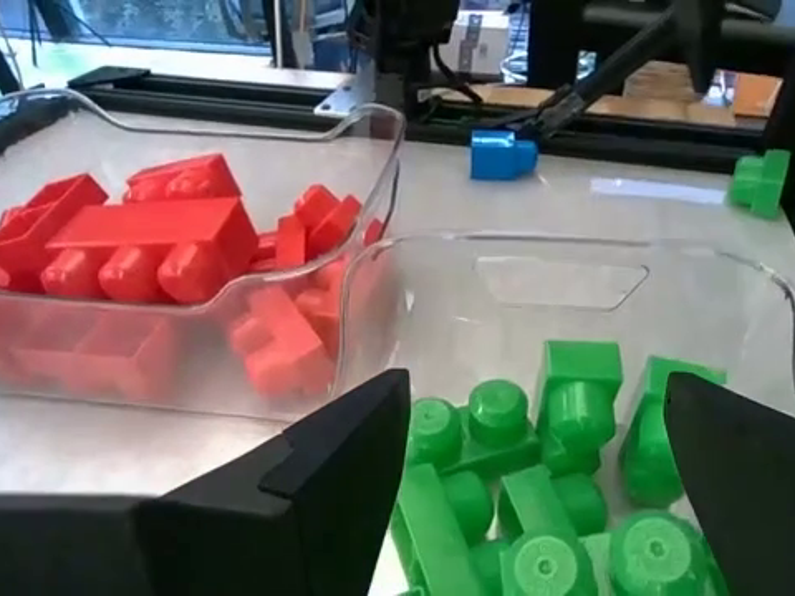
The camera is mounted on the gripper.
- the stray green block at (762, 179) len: 53 millimetres
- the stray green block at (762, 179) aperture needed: 37 millimetres
